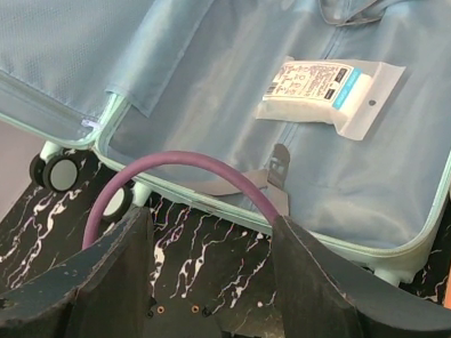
- After exchanging the two side halves of this picture, would the left half contain the wheel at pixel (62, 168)?
- No.
- If you scanned the image starting at its left edge, which would you reach last, the wheel or the white packet at pixel (340, 93)?
- The white packet.
- Is more or less of the white packet at pixel (340, 93) found on the photo's left half than on its right half?
- Less.
